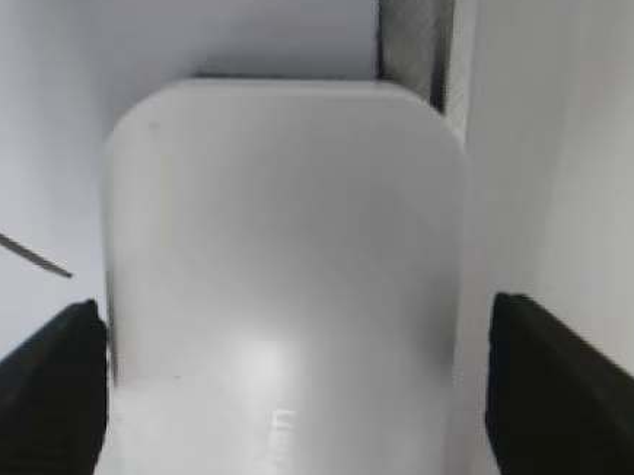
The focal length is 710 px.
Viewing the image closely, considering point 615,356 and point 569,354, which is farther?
point 615,356

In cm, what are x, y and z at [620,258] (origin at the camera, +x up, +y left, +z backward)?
(-0.5, -7.1, -17.1)

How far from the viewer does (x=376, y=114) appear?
0.402 feet

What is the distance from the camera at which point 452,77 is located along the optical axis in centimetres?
15.0

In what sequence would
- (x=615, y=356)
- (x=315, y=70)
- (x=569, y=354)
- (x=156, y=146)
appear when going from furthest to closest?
(x=615, y=356) → (x=315, y=70) → (x=156, y=146) → (x=569, y=354)

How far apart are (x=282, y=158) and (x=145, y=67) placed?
0.042 metres

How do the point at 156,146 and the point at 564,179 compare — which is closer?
the point at 156,146

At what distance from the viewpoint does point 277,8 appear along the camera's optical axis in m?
0.140

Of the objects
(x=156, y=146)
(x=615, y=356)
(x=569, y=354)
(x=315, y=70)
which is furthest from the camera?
(x=615, y=356)

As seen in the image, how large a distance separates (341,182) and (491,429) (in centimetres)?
4.8

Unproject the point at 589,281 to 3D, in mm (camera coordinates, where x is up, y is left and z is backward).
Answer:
(-10, -65, -174)

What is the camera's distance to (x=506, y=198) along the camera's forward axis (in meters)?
0.164

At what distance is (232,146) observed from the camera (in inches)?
4.89

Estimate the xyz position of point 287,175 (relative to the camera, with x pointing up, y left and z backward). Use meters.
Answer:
(0.011, 0.005, -0.125)

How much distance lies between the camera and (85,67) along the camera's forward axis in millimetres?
146

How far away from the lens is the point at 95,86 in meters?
0.148

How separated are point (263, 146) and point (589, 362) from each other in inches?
2.44

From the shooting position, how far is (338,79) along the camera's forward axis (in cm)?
14.6

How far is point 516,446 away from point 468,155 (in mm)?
69

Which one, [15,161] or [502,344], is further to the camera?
[15,161]

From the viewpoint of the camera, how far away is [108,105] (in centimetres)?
15.0

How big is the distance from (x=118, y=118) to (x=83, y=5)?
24 millimetres
